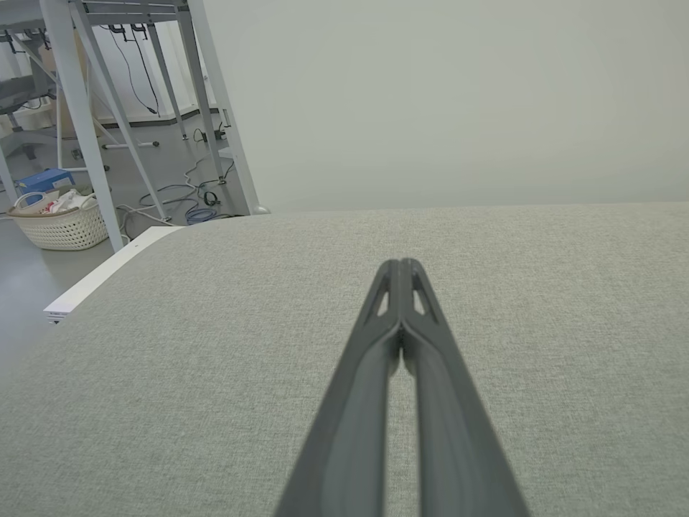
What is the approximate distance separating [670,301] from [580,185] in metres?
0.436

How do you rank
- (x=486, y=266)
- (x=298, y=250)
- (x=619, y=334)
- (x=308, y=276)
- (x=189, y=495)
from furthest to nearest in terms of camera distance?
(x=298, y=250), (x=308, y=276), (x=486, y=266), (x=619, y=334), (x=189, y=495)

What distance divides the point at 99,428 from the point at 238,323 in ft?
0.384

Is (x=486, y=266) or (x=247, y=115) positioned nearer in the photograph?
(x=486, y=266)

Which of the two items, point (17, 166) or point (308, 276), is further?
point (17, 166)

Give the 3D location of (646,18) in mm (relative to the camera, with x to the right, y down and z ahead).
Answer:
(450, -361, 444)

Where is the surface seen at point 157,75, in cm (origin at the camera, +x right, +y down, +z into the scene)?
(-128.8, -127.3, 250.0)

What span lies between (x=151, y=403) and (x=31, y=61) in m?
2.784

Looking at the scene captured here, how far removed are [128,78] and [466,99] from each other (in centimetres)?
263.8

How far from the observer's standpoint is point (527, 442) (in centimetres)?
19.9

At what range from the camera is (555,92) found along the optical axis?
0.537 metres

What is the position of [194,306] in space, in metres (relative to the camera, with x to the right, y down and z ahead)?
(-0.142, 0.046, 0.355)

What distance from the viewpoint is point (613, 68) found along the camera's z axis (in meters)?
0.493

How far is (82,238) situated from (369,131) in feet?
3.928

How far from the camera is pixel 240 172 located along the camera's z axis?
786 millimetres

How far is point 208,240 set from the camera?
477mm

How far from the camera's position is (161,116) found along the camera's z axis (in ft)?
8.737

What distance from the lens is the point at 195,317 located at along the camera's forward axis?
1.115 feet

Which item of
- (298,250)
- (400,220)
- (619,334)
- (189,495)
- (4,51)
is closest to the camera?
(189,495)

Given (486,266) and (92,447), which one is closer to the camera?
(92,447)

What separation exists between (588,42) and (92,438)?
0.754 meters

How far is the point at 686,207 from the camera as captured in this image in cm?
39.8

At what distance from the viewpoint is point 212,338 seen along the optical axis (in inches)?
12.33
